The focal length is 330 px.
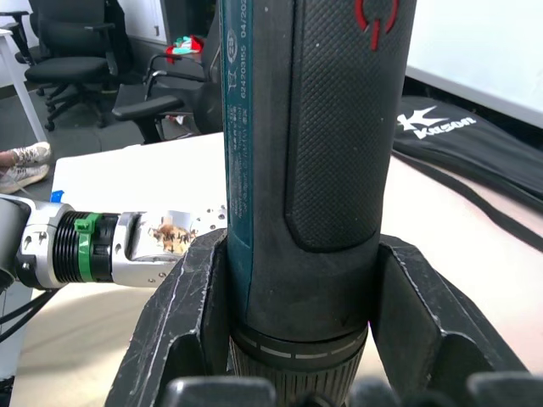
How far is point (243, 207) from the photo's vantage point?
0.069 metres

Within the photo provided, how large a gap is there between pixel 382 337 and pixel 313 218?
0.037 metres

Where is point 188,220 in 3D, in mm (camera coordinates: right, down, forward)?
(-67, 15, 264)

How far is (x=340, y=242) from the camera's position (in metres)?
0.069

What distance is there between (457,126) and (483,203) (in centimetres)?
22.1

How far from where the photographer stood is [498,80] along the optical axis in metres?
0.735

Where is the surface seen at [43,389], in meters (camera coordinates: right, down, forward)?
(-0.185, 0.151, 0.265)

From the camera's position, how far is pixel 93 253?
0.242 meters

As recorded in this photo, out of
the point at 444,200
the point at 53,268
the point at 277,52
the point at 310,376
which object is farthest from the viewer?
the point at 444,200

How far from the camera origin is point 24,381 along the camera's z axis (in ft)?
0.886

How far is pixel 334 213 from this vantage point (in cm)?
6.6

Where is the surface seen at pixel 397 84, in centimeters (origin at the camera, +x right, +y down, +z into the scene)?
(2.4, -2.2, 6.4)

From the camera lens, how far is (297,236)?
67mm

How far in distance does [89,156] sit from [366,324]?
0.615 m

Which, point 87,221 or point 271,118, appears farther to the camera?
point 87,221

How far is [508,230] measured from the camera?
0.421m

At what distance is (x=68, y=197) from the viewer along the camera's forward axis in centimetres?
48.4

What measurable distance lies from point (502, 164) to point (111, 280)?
54.4 centimetres

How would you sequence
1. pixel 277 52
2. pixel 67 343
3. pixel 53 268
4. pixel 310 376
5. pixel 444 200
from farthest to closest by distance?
pixel 444 200 > pixel 67 343 > pixel 53 268 > pixel 310 376 > pixel 277 52

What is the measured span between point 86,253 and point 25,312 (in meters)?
0.124

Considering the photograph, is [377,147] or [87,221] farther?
[87,221]

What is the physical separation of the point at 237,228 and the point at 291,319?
2.4cm

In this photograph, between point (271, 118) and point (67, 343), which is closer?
point (271, 118)
